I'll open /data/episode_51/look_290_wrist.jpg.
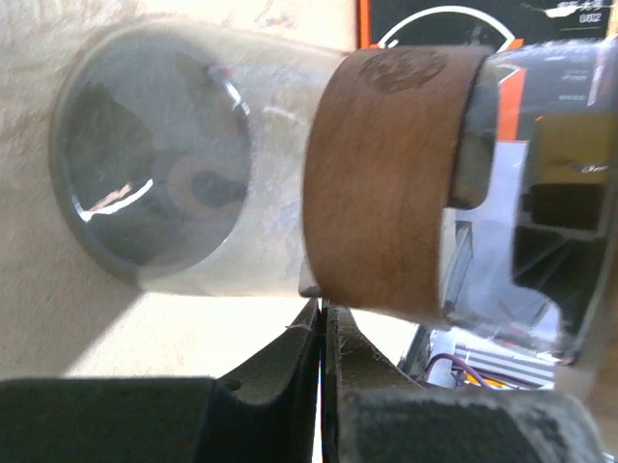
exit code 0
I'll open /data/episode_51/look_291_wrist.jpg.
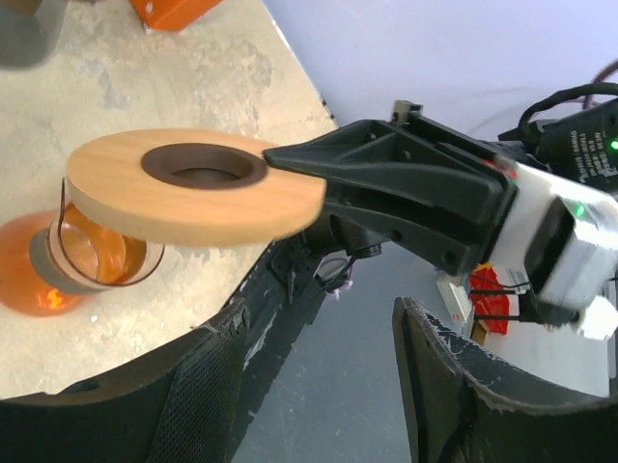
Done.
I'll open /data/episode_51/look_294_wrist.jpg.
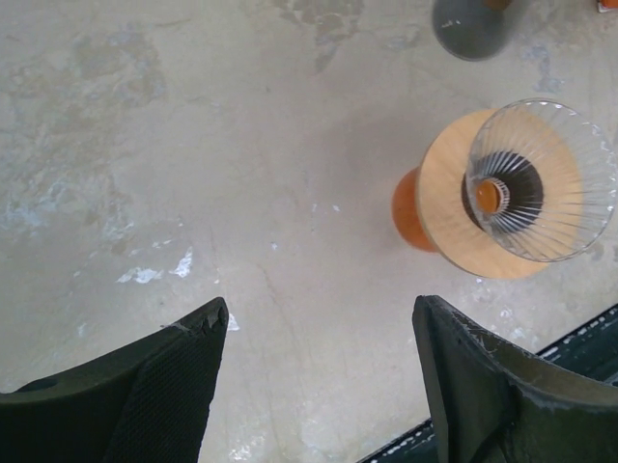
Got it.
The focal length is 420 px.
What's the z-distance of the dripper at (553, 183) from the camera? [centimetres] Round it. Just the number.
27
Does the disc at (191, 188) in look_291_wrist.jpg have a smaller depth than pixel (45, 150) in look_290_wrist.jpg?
No
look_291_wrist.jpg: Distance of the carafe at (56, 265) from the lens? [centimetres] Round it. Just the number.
29
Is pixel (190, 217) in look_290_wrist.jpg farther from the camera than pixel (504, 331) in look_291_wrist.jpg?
No
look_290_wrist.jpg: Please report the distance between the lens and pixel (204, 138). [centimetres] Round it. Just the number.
16
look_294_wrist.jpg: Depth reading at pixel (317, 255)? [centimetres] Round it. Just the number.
41
